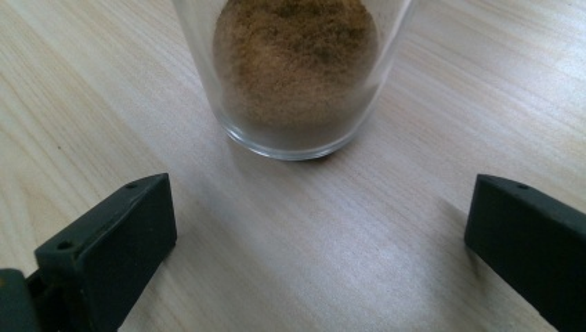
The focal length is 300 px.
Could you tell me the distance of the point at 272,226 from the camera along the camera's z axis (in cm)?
13.4

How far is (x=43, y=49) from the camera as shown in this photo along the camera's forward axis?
0.183 meters

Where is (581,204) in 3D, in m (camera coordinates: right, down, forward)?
(0.134, 0.018, 0.139)

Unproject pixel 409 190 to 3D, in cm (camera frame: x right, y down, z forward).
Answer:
(5.6, 1.2, 14.2)

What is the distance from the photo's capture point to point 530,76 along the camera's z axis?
17.6 centimetres

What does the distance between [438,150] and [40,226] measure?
0.190m

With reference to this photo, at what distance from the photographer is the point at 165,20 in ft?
0.644

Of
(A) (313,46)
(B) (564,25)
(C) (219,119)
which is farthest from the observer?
(B) (564,25)

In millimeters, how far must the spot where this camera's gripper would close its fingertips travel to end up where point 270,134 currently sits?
31

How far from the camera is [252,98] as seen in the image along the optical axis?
110mm

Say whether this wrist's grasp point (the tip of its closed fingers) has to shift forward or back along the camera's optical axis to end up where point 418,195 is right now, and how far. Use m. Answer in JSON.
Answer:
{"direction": "forward", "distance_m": 0.029}

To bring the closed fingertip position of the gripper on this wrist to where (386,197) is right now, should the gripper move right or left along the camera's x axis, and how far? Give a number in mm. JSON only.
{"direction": "right", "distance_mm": 35}

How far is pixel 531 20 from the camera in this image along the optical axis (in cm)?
20.0

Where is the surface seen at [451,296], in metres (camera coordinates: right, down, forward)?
(0.064, 0.053, 0.121)

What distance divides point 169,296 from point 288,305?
0.047 metres

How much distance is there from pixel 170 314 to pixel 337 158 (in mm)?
99

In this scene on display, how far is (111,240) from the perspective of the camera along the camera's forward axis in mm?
67

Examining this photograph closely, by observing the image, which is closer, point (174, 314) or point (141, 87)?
point (174, 314)

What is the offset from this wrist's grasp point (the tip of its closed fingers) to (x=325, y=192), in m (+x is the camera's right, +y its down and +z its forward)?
(0.007, 0.006, 0.029)

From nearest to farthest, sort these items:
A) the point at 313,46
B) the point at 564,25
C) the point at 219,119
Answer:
the point at 313,46 → the point at 219,119 → the point at 564,25

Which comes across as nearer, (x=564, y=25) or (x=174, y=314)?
(x=174, y=314)

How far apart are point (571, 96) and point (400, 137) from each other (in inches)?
4.18

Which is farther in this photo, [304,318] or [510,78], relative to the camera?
[510,78]

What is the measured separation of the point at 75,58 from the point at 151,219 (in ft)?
0.508

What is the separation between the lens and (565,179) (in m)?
0.145

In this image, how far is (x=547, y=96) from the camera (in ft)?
0.555

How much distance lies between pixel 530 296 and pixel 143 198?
0.344 feet
